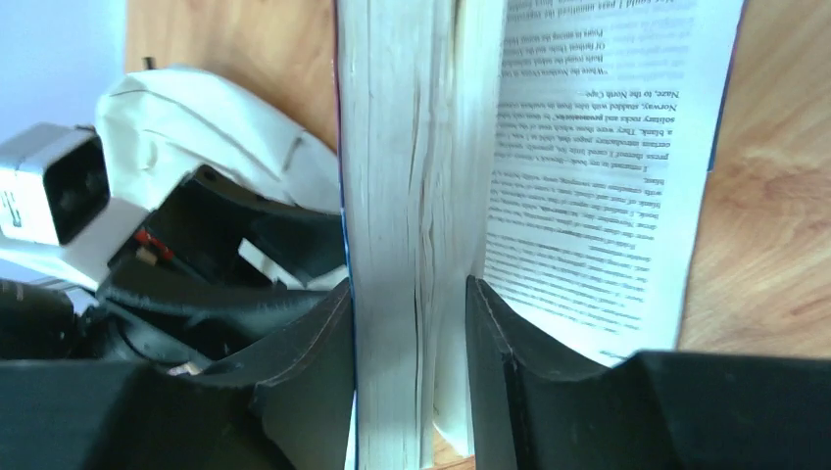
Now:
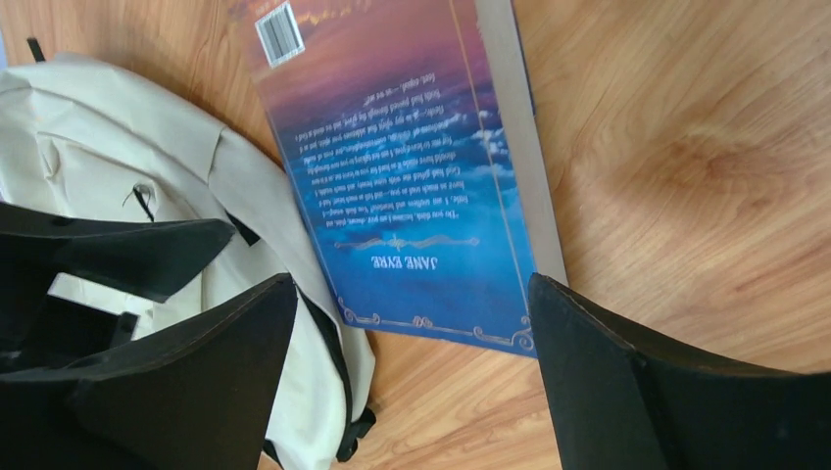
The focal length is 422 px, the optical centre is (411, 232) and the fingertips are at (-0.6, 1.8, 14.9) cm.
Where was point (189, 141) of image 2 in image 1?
[269, 141]
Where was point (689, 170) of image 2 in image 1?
[746, 191]
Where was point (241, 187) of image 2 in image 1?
[310, 184]
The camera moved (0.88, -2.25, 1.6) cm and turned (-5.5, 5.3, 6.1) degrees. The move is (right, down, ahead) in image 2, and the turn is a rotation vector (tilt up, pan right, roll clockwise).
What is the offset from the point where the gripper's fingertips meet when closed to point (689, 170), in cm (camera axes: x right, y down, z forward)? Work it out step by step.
Match in image 1: (746, 191)
Lens distortion: small
With the camera's turn undone = (746, 191) rotated by (5.5, -5.3, -6.1) degrees = (684, 122)
Shift in y = 122 - 170 = -48 px
Pixels from centre = 122 - 232 = -110 px
Depth = (focal length · move down - pixels from centre · move ahead) / shift = (422 · (-2.25) - (-110) · 1.6) / (-48) = (-949.5 - (-176)) / (-48) = -773.5 / (-48) = 16.1 cm
Right of the camera = (x - centre x) · depth / focal length = (689 - 411) · 16.1 / 422 = 10.6 cm
Down from the camera = (y - centre y) · depth / focal length = (170 - 232) · 16.1 / 422 = -2.4 cm
Offset = (right, down, depth) - fingertips = (10.6, -2.4, 16.1) - (-0.6, 1.8, 14.9) = (11.2, -4.2, 1.2) cm
If I closed now, would that point be between the fingertips? no
